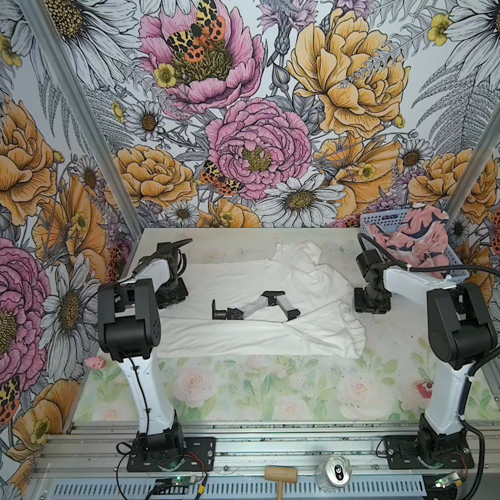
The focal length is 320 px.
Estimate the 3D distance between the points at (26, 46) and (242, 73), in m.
0.494
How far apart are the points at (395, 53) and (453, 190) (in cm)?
54.0
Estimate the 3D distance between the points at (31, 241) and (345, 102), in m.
0.885
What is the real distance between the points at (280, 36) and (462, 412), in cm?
93.4
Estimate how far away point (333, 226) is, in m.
1.274
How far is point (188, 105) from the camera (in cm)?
90.8
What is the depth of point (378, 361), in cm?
90.4
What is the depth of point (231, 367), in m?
0.899
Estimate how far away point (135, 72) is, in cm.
84.3
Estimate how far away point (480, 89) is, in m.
0.879
